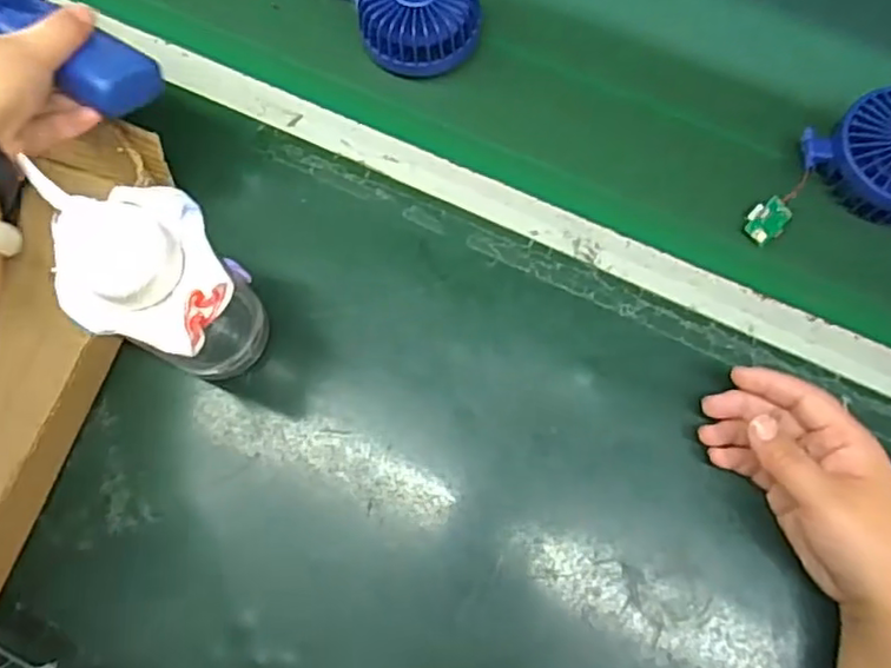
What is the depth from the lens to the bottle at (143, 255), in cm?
39.0
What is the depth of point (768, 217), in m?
0.475
